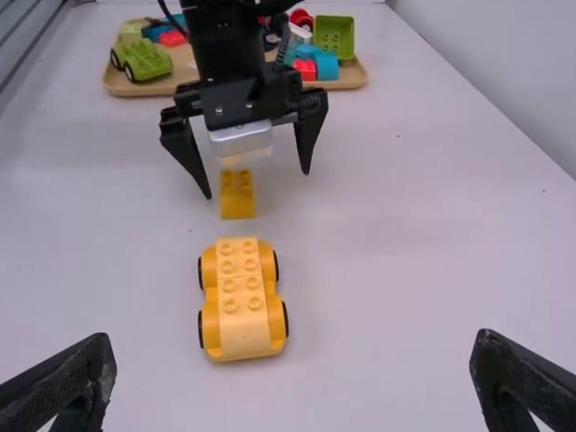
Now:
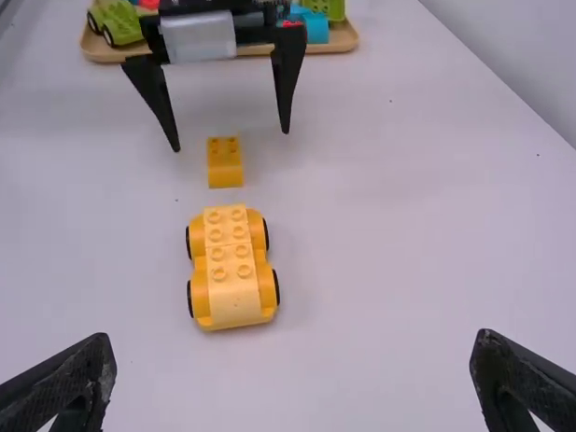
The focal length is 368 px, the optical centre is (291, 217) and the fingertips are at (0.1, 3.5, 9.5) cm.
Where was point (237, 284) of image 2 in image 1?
[247, 316]
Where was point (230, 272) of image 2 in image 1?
[240, 304]
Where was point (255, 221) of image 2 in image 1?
[265, 254]
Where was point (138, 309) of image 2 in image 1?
[149, 338]
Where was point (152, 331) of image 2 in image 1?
[162, 361]
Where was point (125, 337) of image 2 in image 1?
[135, 365]
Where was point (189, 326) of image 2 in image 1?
[198, 356]
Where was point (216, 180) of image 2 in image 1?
[228, 211]
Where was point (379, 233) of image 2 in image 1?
[388, 268]
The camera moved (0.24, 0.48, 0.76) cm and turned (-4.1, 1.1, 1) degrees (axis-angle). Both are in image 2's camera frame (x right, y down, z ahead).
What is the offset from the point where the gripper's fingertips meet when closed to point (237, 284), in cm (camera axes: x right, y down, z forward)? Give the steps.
Match in image 1: (247, 316)
Lens distortion: small
With the camera's turn undone = (247, 316) rotated by (4.1, -1.1, -1) degrees = (242, 289)
Disparity in x = 242 - 237 = 5 px, too small to triangulate
Estimated depth ≈ 23.3 cm
Right of the camera = (x - centre x) · depth / focal length = (237 - 291) · 23.3 / 368 = -3.4 cm
Down from the camera = (y - centre y) · depth / focal length = (284 - 217) · 23.3 / 368 = 4.2 cm
From the fingertips = (right, down, depth) - fingertips = (-3.4, 4.2, 23.3) - (0.1, 3.5, 9.5) = (-3.5, 0.7, 13.8) cm
Between the fingers? no
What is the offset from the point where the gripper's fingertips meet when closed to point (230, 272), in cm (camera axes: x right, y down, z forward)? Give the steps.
Match in image 1: (240, 304)
Lens distortion: small
With the camera's turn undone = (240, 304) rotated by (4.1, -1.1, -1) degrees = (235, 278)
Disparity in y = 278 - 272 = 6 px, too small to triangulate
Estimated depth ≈ 23.7 cm
Right of the camera = (x - centre x) · depth / focal length = (230 - 291) · 23.7 / 368 = -3.9 cm
Down from the camera = (y - centre y) · depth / focal length = (272 - 217) · 23.7 / 368 = 3.5 cm
From the fingertips = (right, down, depth) - fingertips = (-3.9, 3.5, 23.7) - (0.1, 3.5, 9.5) = (-4.0, 0.0, 14.2) cm
Between the fingers? no
